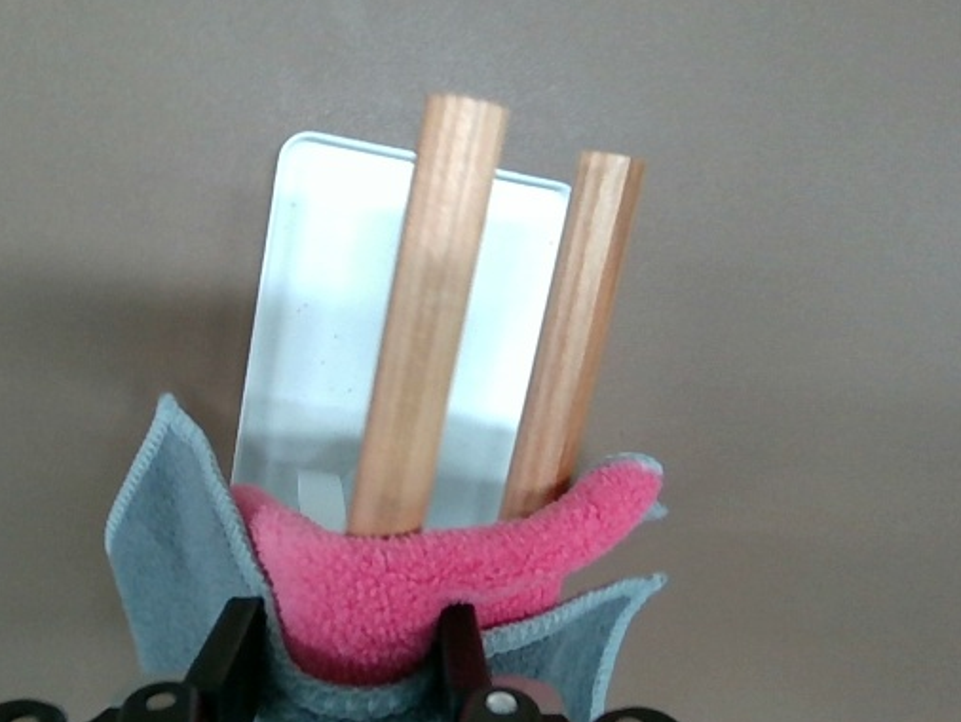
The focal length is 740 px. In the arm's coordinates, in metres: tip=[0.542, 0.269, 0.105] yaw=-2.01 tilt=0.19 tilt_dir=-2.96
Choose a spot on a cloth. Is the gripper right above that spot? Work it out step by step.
Cloth: at (409, 574)
Where the gripper would land: (347, 640)
Gap right in the picture ≈ 0.012 m
Gap up in the picture ≈ 0.027 m
Picture right, in the arm's axes = (cos(yaw), sin(yaw)) = (cos(-2.01), sin(-2.01)) = (-0.425, -0.905)
Picture up, in the arm's axes = (-sin(yaw), cos(yaw)) = (0.905, -0.425)
Move = gap right · picture right + gap up · picture up = 0.012 · (-0.425, -0.905) + 0.027 · (0.905, -0.425) = (0.019, -0.022) m
Goal = tip + move = (0.542, 0.269) + (0.019, -0.022) = (0.561, 0.247) m
Distance to move = √(0.019² + (-0.022)²) = 0.029 m
Lined up (within 0.02 m)? 0.029 ≥ 0.02, so no
